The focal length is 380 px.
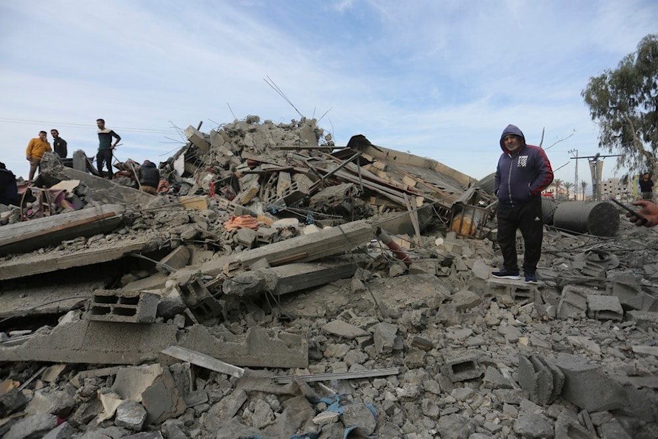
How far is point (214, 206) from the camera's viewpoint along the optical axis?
6730 millimetres

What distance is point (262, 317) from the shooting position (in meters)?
3.99

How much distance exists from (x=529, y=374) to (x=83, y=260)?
4196 millimetres

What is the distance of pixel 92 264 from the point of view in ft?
13.6

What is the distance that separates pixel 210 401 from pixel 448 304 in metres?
2.63

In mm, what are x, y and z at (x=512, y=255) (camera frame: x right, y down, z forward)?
(2227, 438, 4609)

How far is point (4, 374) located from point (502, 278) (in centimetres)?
492

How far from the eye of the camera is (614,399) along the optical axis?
2.35 m

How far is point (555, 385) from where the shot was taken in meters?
2.56

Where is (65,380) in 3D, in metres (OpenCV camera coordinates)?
(-2.01, 1.23, 2.90)

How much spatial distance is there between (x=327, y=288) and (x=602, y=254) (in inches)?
182

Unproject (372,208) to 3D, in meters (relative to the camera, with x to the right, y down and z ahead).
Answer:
(0.94, -0.24, 8.34)

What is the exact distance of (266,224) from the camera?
18.4 feet

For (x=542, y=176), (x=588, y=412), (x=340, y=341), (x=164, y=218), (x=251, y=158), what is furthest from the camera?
(x=251, y=158)

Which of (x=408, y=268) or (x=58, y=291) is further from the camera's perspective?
(x=408, y=268)

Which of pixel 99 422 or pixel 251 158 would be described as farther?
pixel 251 158

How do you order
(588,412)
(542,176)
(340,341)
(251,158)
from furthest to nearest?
(251,158)
(542,176)
(340,341)
(588,412)

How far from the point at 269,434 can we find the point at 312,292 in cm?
206

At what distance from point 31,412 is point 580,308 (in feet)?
16.1

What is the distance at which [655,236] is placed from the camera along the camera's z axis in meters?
8.58

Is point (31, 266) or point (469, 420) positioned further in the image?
point (31, 266)

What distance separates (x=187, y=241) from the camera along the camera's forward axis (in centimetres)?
475

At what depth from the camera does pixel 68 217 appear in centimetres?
455
